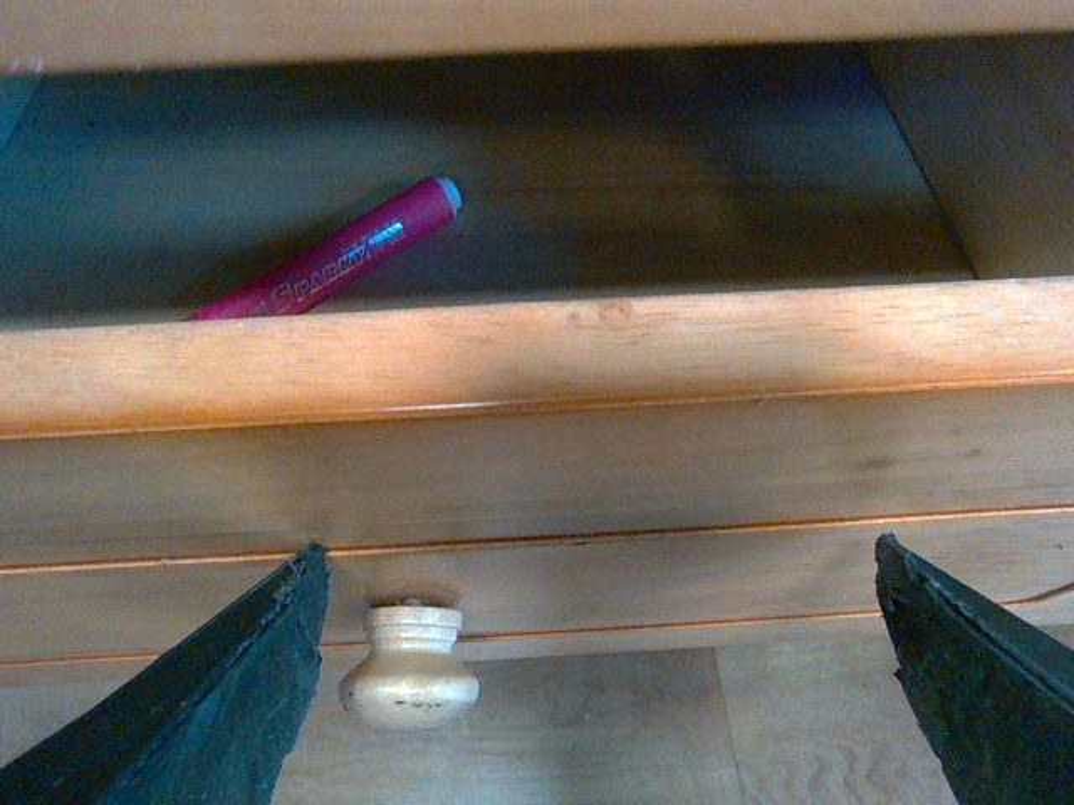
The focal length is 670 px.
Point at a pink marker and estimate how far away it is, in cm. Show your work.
Location: (338, 252)
Edges: (318, 244), (343, 287)
Size in the image = √((343 - 318)² + (287 - 244)²) = 50 px
Actual size ≈ 1.5 cm
Depth = focal length × actual size / size in the image = 670 × 1.5 / 50 = 20.1 cm
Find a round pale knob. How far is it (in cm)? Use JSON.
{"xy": [411, 664], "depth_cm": 10.4}
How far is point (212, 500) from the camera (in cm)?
8.5
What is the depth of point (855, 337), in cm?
6.8
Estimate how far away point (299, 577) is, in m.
0.084
